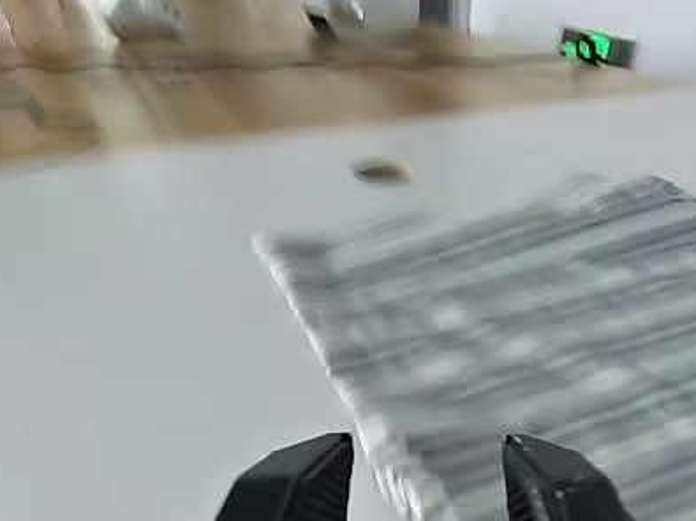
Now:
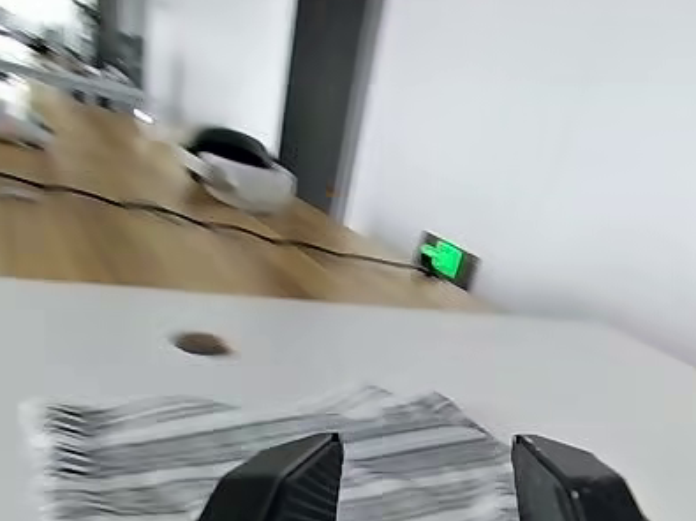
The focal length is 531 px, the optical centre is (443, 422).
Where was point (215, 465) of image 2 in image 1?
[435, 279]
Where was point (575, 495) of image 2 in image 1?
on the gripper
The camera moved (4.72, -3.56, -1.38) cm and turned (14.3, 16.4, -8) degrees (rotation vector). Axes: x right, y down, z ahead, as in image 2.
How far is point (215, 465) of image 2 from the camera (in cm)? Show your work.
In image 1: (435, 279)
Lens distortion: small
Corrected for the turn = (435, 279) rotated by (-14.3, -16.4, 8) degrees = (292, 402)
Shift in x = 292 - 215 = 77 px
Pixels from centre = 292 - 443 = -151 px
Depth = (focal length * move right - pixels from centre * move ahead) / shift = (531 * 4.72 - (-151) * (-1.38)) / 77 = (2506.32 - 208.38) / 77 = 2297.94 / 77 = 29.8 cm
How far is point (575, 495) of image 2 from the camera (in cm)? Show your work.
In image 1: it moves with the camera, so can't triangulate
Depth ≈ 6.8 cm
